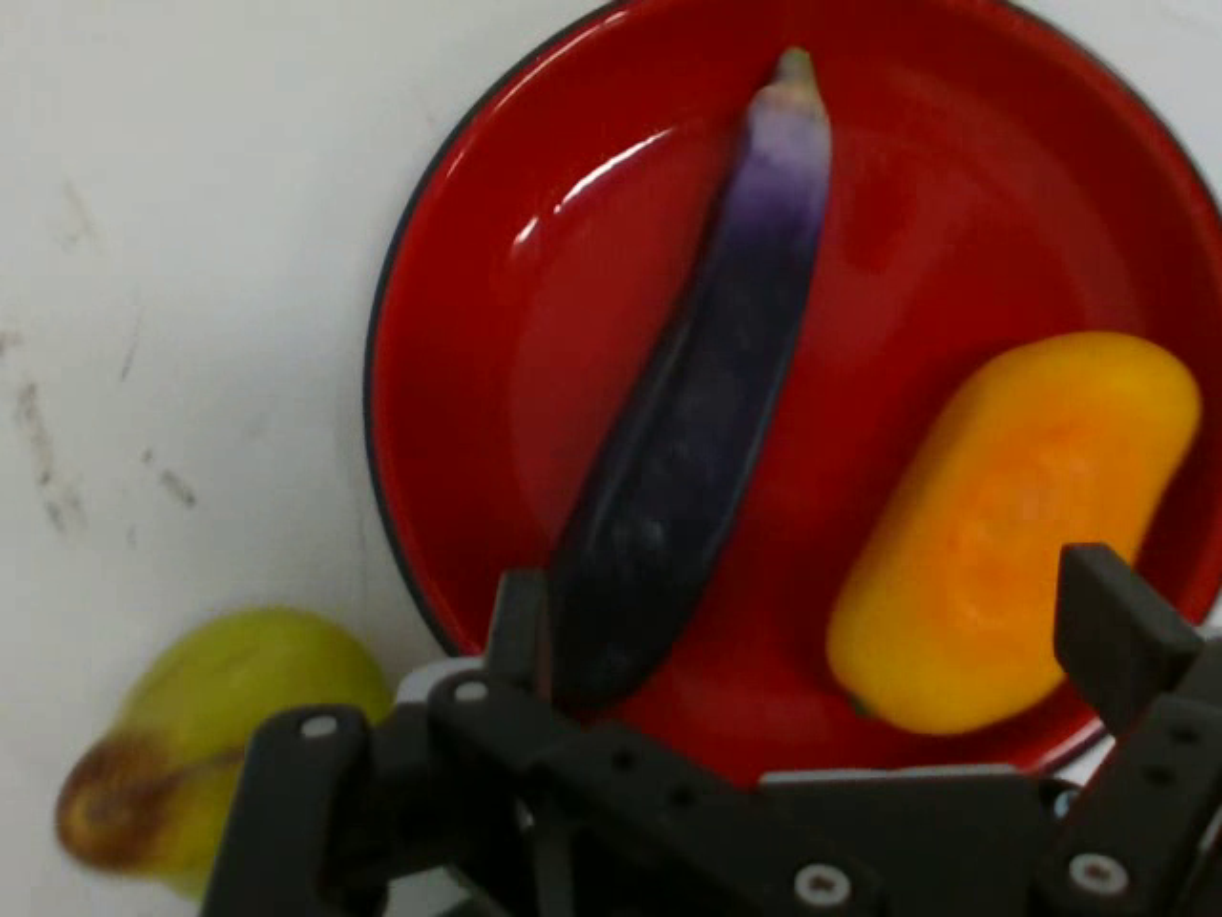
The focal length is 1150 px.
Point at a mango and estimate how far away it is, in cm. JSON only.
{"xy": [1012, 526], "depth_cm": 28.1}
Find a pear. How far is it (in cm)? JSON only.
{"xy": [209, 736], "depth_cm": 27.5}
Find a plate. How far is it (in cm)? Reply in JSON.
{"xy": [476, 383], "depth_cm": 34.3}
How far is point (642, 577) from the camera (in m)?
0.288
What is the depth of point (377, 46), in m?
0.372
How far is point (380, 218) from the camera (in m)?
0.361
